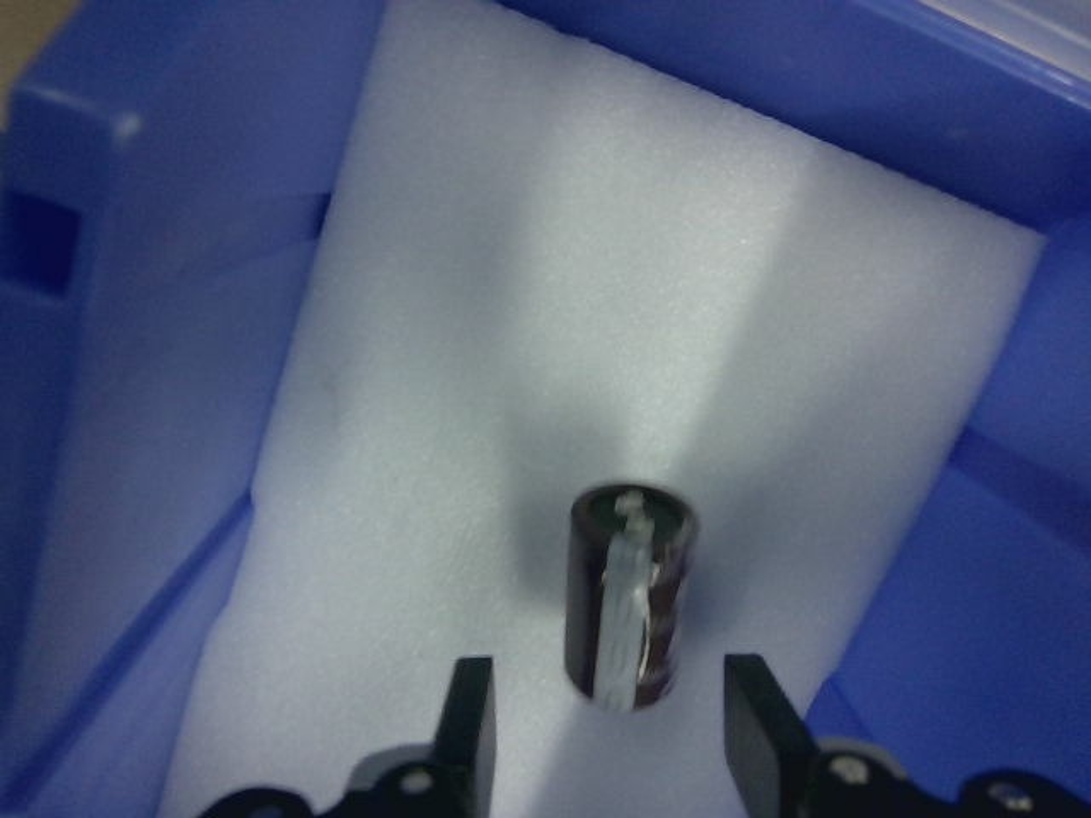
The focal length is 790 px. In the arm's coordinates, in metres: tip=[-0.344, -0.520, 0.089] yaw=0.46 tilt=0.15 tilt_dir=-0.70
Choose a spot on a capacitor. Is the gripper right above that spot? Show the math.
Capacitor: at (631, 544)
Going straight down, the gripper lands at: (585, 593)
Gap right in the picture ≈ 0.012 m
Gap up in the picture ≈ 0.014 m
Picture right, in the arm's axes = (cos(yaw), sin(yaw)) = (cos(0.46), sin(0.46)) = (0.896, 0.444)
Picture up, in the arm's axes = (-sin(yaw), cos(yaw)) = (-0.444, 0.896)
Move = gap right × picture right + gap up × picture up = 0.012 × (0.896, 0.444) + 0.014 × (-0.444, 0.896) = (0.005, 0.018) m
Goal = tip + move = (-0.344, -0.520) + (0.005, 0.018) = (-0.339, -0.502) m
Distance to move = √(0.005² + 0.018²) = 0.019 m
Lined up (within 0.02 m)? 0.019 < 0.02, so yes
